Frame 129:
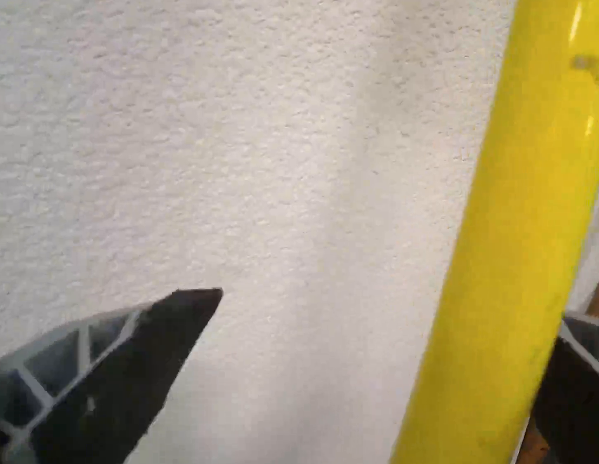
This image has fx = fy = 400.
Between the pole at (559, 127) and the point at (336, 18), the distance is 149 millimeters.
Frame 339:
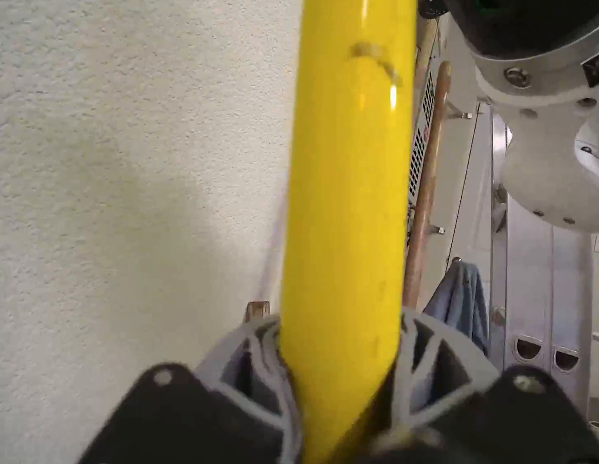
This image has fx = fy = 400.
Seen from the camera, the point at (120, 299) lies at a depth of 277 millimeters.
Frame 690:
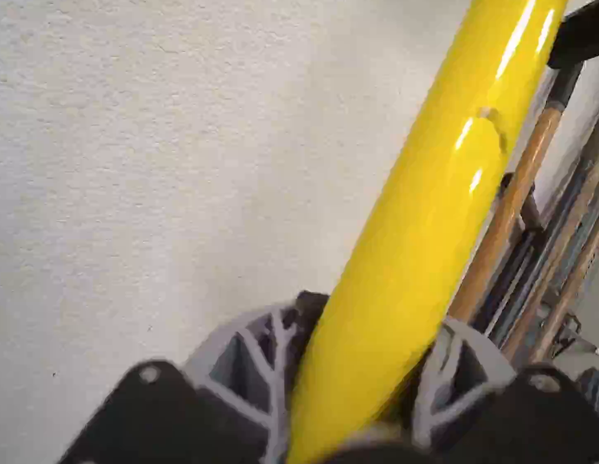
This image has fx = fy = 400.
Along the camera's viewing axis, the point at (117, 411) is 73 millimeters out.
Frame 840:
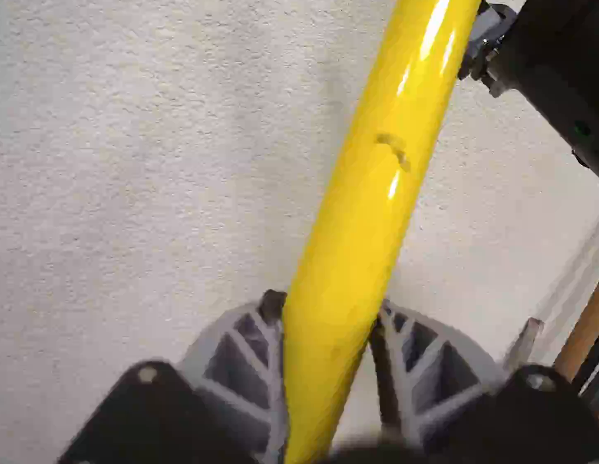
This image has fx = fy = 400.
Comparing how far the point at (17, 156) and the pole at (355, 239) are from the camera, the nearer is the pole at (355, 239).
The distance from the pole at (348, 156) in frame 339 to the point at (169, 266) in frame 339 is 263 millimeters.
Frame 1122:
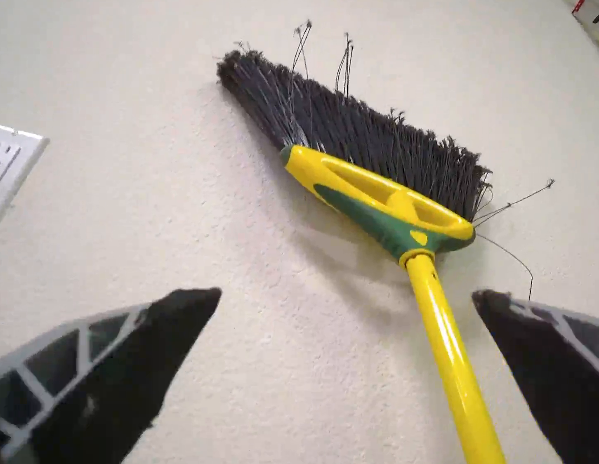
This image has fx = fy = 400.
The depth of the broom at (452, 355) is 280 millimeters.
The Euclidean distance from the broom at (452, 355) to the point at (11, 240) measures 383 millimeters.
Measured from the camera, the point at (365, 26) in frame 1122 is 721 millimeters away.
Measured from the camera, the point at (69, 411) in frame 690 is 352 millimeters away.
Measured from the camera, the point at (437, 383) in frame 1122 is 389 millimeters away.
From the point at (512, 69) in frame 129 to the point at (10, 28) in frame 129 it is 160 millimeters.
